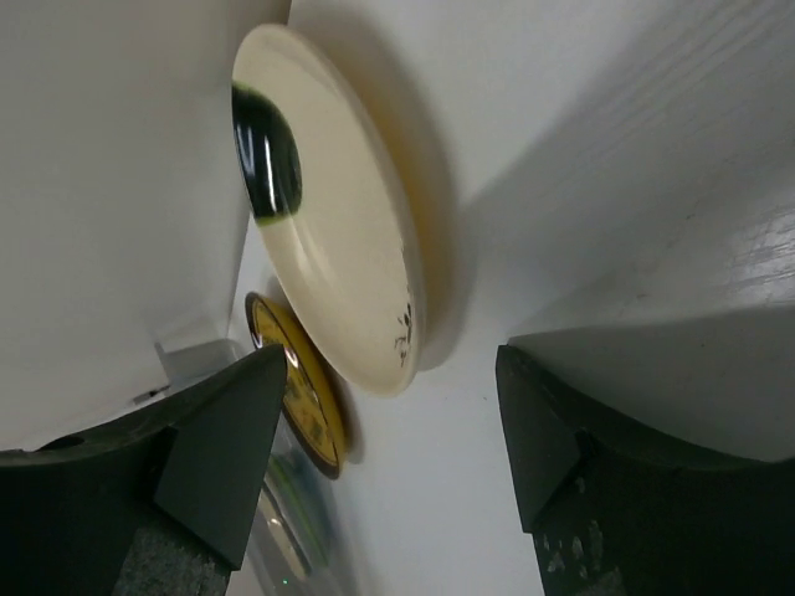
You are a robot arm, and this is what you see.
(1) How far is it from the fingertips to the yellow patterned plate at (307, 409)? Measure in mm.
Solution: 263 mm.
